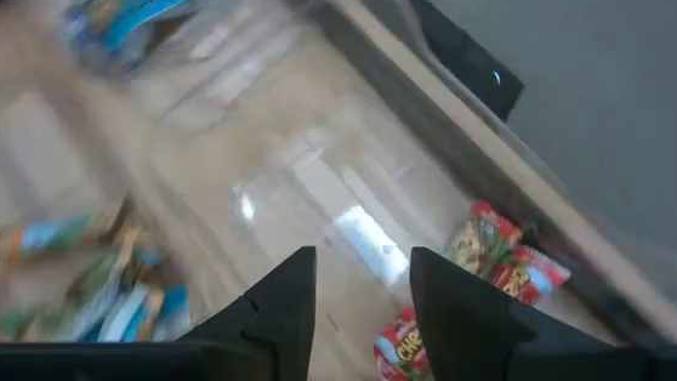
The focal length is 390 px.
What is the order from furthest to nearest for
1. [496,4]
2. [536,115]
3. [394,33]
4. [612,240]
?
[496,4], [536,115], [394,33], [612,240]

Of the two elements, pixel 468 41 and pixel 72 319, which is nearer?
pixel 72 319

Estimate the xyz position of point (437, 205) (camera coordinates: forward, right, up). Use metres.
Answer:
(0.292, 0.072, -0.011)

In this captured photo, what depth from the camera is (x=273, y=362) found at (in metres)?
0.06

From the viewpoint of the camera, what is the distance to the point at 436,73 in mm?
311

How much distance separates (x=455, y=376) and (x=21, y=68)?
441 millimetres

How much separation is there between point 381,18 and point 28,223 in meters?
0.33

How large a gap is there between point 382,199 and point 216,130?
0.478 ft

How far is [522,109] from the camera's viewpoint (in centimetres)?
116.9

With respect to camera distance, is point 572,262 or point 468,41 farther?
point 468,41

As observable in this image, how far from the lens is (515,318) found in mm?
67

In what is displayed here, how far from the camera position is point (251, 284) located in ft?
0.93

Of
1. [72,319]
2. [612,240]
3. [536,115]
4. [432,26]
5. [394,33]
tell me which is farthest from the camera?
[536,115]

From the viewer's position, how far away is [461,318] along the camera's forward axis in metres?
0.07

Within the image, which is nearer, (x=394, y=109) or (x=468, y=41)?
(x=394, y=109)

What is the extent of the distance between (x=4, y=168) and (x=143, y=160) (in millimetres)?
125

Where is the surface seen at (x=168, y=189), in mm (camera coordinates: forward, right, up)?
(308, -135, 0)

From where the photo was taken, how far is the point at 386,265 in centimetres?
28.3

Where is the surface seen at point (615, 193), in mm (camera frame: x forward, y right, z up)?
(1076, 746, -8)

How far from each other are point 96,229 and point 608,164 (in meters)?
1.24

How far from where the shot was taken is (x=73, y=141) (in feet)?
1.07

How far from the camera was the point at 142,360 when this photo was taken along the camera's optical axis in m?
0.04

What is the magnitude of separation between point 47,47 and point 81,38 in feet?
0.21
